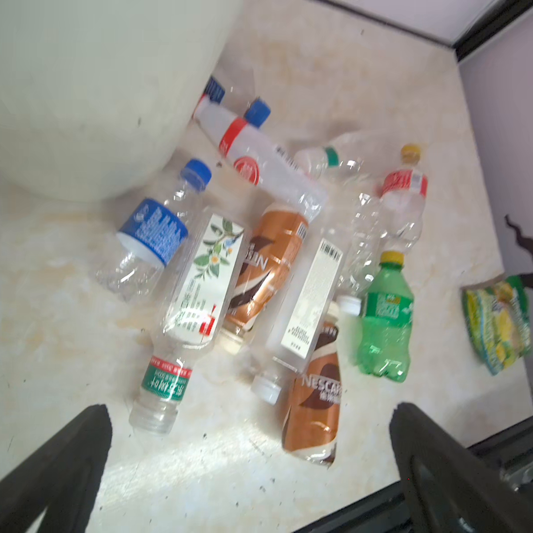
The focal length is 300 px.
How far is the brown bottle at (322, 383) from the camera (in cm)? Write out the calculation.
Physical size ≈ 4.9 cm
Opposite edges: (295, 380), (340, 385)
Size in pixels = sqrt((340 - 295)^2 + (385 - 380)^2) = 45 px
Depth = focal length * physical size / size in pixels = 300 * 4.9 / 45 = 32.7 cm
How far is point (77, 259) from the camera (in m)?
0.30
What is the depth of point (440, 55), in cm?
62.6
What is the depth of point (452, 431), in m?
0.46
